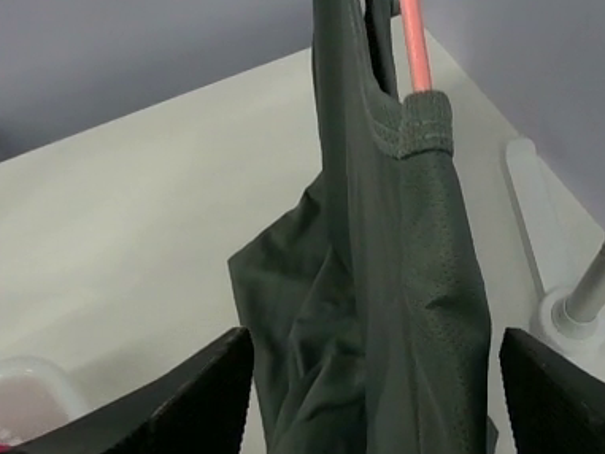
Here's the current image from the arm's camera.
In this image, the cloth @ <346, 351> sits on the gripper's left.
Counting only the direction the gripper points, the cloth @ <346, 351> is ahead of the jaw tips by 16.6 cm.
